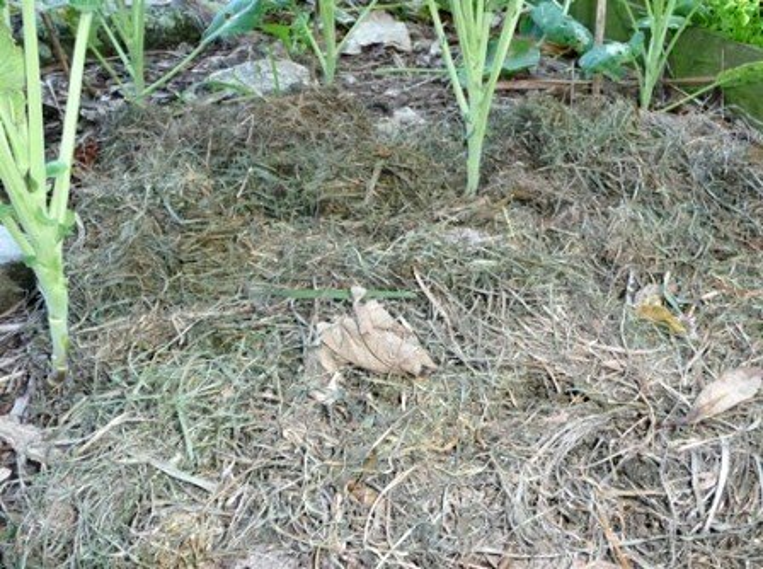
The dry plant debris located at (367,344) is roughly 0.08 m across.
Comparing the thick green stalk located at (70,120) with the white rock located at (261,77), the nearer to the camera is the thick green stalk.
